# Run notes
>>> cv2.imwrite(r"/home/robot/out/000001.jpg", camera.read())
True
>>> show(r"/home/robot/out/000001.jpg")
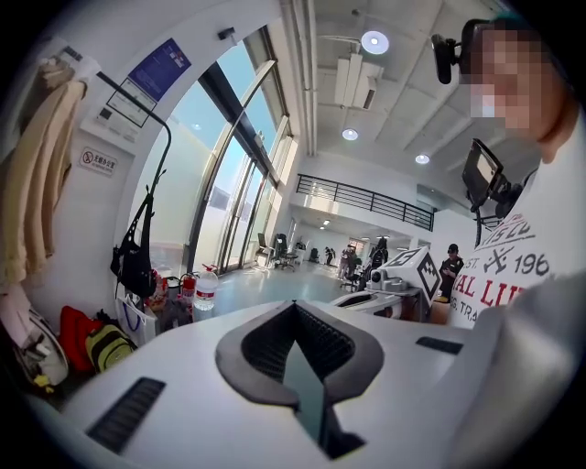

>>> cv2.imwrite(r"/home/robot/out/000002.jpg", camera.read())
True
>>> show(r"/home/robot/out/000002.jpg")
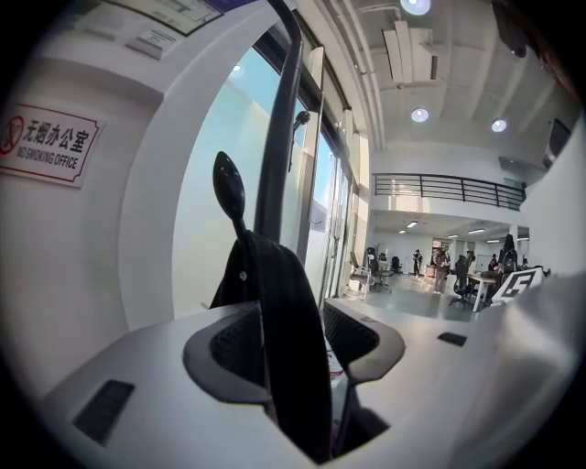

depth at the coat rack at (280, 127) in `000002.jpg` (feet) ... 0.4
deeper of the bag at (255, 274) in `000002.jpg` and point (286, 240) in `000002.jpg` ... point (286, 240) in `000002.jpg`
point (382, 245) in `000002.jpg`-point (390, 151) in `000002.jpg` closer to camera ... point (390, 151) in `000002.jpg`
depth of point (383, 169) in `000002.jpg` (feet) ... 13.1
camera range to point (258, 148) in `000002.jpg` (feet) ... 2.5
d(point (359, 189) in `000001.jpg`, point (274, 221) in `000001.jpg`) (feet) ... 11.9
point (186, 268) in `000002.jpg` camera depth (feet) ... 1.6
